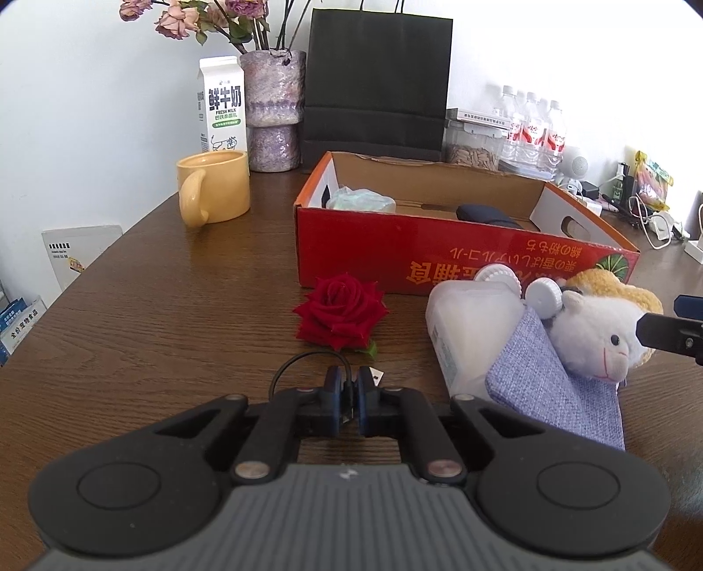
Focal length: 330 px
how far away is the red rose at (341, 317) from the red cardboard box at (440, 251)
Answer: The 3D distance between the red cardboard box at (440, 251) and the red rose at (341, 317) comes to 9.5 cm.
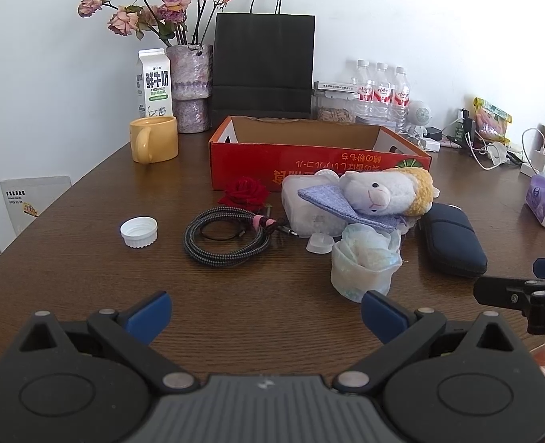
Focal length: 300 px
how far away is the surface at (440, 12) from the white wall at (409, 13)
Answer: The 3D distance between the white wall at (409, 13) and the surface at (440, 12) comes to 13.0 cm.
